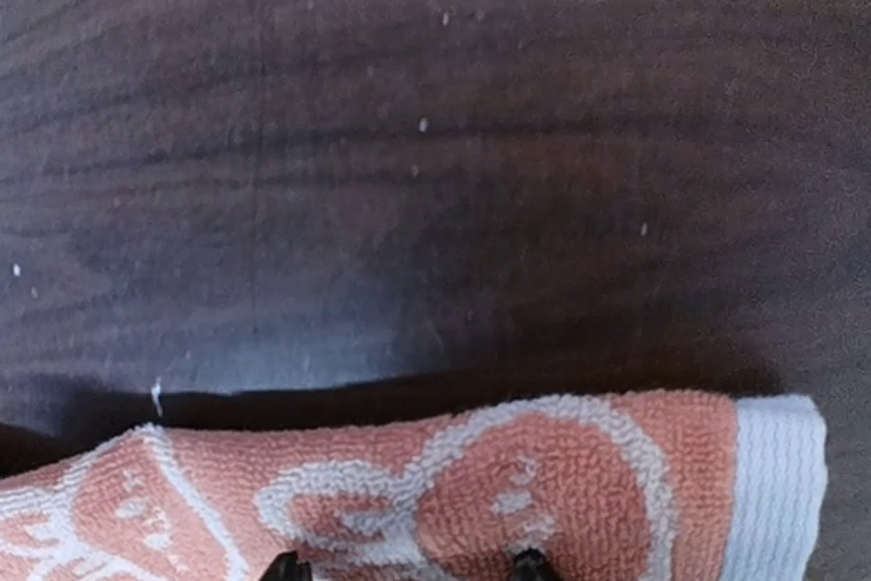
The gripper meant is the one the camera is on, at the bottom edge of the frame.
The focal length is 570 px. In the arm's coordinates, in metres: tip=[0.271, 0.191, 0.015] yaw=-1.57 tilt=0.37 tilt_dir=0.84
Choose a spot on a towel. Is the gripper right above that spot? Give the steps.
Towel: at (100, 563)
Where the gripper would land: (409, 578)
Gap right in the picture ≈ -0.073 m
Gap up in the picture ≈ -0.014 m, after correcting for the viewing angle (in raw pixels, the point is above the landing spot)
Picture right, in the arm's axes = (cos(yaw), sin(yaw)) = (cos(-1.57), sin(-1.57)) = (0.001, -1.000)
Picture up, in the arm's axes = (-sin(yaw), cos(yaw)) = (1.000, 0.001)
Move = gap right × picture right + gap up × picture up = -0.073 × (0.001, -1.000) + (-0.014) × (1.000, 0.001) = (-0.014, 0.073) m
Goal = tip + move = (0.271, 0.191) + (-0.014, 0.073) = (0.257, 0.264) m
Length of the move = √((-0.014)² + 0.073²) = 0.074 m
Lined up (within 0.02 m)? 0.074 ≥ 0.02, so no
